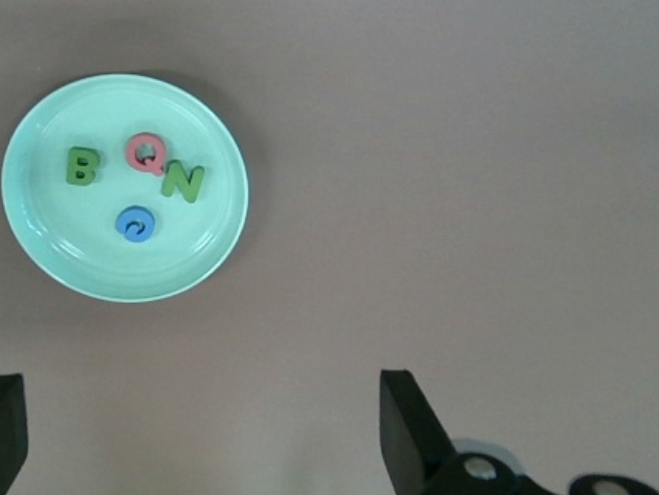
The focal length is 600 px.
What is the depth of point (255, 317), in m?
0.554
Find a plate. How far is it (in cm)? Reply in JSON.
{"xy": [126, 183], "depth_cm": 50.5}
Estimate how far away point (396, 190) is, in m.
0.515
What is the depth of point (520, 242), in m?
0.534
